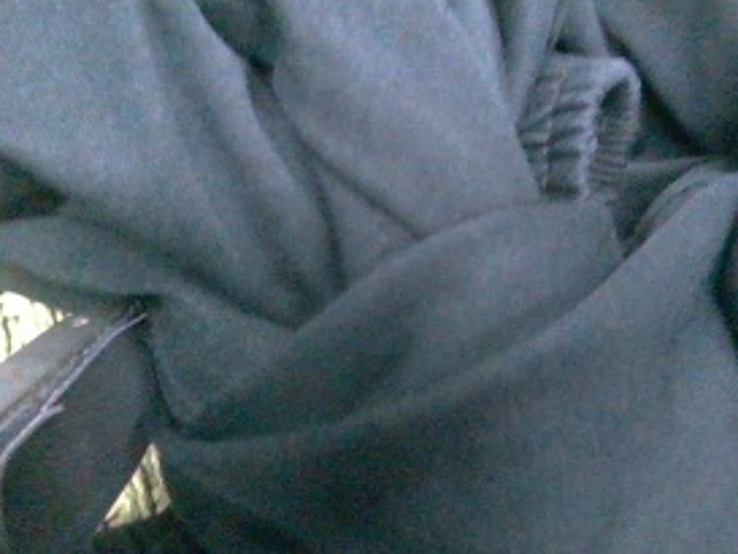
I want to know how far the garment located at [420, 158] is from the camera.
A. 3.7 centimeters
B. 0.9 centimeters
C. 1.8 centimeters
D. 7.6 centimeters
D
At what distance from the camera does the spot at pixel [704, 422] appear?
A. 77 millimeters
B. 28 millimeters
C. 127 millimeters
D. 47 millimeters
A
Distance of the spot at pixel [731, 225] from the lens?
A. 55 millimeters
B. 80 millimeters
B
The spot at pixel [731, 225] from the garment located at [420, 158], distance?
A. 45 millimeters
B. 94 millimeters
A
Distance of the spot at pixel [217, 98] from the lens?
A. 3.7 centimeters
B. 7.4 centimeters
B
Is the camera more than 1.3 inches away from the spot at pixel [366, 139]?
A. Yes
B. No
A
